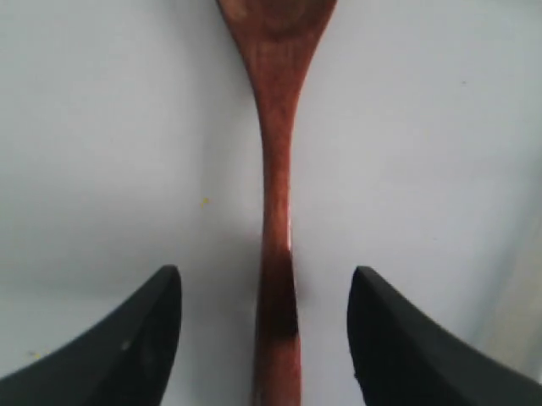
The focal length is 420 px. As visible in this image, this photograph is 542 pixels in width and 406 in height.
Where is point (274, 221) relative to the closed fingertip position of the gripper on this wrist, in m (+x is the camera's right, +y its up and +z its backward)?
(0.002, 0.022, 0.003)

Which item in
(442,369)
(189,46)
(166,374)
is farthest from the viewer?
(189,46)

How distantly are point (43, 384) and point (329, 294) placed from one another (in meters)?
0.09

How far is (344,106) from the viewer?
0.13 metres

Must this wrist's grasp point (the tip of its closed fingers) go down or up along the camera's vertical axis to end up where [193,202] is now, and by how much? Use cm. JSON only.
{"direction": "up", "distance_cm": 2.7}

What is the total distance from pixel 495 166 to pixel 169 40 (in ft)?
0.35

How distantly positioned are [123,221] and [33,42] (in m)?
0.06

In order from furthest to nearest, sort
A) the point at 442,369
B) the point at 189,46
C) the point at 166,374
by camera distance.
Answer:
the point at 189,46, the point at 166,374, the point at 442,369

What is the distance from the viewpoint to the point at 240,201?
5.13 inches

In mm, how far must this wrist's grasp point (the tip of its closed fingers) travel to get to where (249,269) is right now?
13

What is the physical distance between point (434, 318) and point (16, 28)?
0.514ft

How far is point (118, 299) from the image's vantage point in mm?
133

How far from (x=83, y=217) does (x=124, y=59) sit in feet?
0.17

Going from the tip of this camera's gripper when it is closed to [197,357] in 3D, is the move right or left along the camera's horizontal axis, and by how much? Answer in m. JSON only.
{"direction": "left", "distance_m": 0.022}

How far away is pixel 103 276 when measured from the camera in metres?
0.13

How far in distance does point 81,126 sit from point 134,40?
3.1cm

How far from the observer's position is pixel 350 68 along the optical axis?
0.417 ft

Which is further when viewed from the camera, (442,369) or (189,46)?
(189,46)

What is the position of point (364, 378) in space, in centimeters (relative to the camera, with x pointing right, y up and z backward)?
(2.4, -4.8, -10.5)

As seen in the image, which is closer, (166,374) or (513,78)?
(166,374)

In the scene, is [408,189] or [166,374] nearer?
[166,374]

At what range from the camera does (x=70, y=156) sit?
129 millimetres

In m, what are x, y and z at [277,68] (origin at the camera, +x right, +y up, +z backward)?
(0.002, 0.032, -0.114)

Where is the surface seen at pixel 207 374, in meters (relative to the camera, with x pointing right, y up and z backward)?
(-0.020, -0.061, -0.135)

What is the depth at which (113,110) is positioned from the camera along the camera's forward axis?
0.420ft

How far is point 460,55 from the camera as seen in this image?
0.13m

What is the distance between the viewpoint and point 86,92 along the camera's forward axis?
12.8 cm
